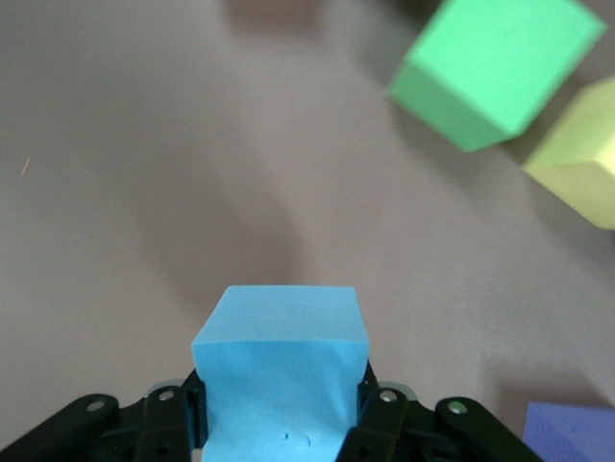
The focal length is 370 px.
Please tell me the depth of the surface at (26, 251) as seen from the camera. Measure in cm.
23.9 cm
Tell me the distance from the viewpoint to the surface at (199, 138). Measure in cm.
23.0 cm
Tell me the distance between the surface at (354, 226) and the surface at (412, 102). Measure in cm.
8.0 cm
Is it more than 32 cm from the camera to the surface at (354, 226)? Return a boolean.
false
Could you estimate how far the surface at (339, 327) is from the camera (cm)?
12.6 cm
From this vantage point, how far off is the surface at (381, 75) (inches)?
8.8 in
